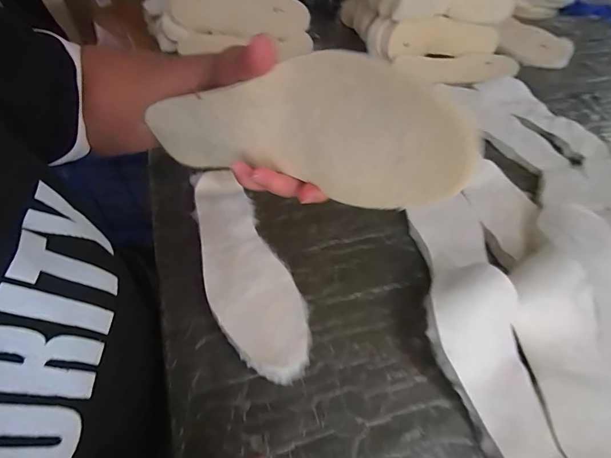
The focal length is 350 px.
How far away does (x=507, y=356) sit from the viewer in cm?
34.9

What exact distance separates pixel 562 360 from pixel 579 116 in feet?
1.784

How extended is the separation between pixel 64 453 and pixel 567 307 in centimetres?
44.6

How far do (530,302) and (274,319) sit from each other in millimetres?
275

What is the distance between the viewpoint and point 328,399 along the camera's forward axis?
0.342 metres

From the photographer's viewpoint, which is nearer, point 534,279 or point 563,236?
point 534,279

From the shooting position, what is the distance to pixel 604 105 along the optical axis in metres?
0.706

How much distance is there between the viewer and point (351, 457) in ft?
1.033

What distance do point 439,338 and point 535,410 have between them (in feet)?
0.358

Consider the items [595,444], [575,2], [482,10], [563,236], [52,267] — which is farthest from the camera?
[575,2]

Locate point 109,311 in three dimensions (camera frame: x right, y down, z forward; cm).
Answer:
(-13.9, 5.8, 24.8)

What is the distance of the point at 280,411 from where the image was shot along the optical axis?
33.1 cm

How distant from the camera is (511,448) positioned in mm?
313

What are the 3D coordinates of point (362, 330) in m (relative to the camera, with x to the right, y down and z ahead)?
(0.064, 0.113, 0.390)

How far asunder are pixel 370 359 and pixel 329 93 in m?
0.277

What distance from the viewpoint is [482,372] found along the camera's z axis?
1.104ft

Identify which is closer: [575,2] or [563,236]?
[563,236]

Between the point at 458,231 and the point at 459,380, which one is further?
the point at 458,231

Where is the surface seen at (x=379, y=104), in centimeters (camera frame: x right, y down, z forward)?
(4.2, -7.0, 19.6)

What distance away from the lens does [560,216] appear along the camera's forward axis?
0.454 m

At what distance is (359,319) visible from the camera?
39.8 centimetres

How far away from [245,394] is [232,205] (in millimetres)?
232

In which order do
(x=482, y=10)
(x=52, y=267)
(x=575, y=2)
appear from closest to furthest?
1. (x=52, y=267)
2. (x=482, y=10)
3. (x=575, y=2)
